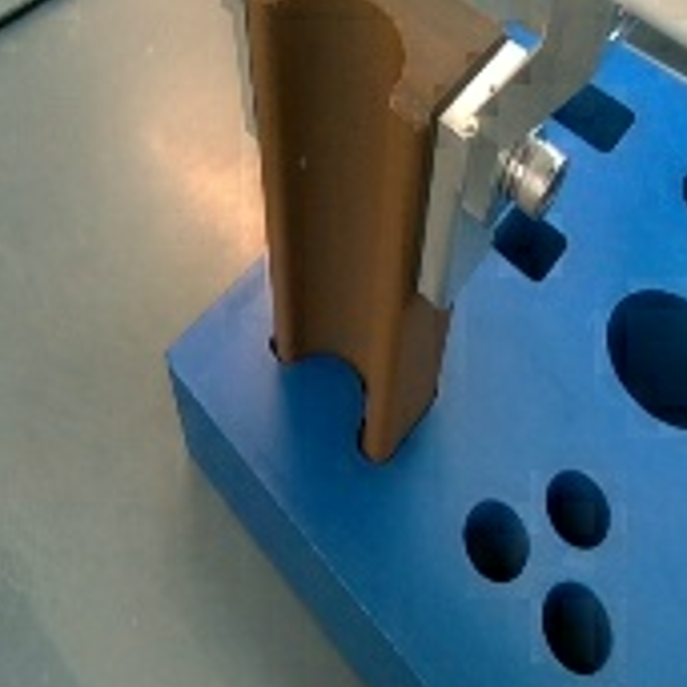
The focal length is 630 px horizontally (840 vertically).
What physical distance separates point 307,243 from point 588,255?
0.12 m

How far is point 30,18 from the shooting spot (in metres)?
0.37

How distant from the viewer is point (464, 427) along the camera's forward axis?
19.4cm

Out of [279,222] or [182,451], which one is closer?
[279,222]

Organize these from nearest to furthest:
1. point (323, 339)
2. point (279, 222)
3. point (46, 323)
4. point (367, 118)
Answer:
point (367, 118) → point (279, 222) → point (323, 339) → point (46, 323)

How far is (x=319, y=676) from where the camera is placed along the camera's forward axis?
0.21 metres

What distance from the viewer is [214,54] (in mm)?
355

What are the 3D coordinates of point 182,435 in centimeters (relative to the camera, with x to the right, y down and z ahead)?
(-6.3, 2.7, 24.5)

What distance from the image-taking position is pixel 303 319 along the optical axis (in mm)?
187

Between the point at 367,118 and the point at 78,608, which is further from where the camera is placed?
the point at 78,608

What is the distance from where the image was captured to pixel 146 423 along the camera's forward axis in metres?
0.25

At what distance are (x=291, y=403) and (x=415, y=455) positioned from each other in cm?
4.0

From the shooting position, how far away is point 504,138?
0.11 m

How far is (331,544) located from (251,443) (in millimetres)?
34

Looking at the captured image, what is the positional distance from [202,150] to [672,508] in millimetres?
241

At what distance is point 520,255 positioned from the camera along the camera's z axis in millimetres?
251

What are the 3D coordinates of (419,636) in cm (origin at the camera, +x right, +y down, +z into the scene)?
(2.0, 5.7, 16.5)

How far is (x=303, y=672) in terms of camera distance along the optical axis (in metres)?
0.21

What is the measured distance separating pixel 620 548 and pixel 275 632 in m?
0.11

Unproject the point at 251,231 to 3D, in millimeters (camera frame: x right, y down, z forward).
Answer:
(-44, -40, 294)

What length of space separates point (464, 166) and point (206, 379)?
0.382 feet

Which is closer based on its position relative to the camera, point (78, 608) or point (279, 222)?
point (279, 222)

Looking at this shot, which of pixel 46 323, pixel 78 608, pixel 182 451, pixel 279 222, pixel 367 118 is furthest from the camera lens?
pixel 46 323
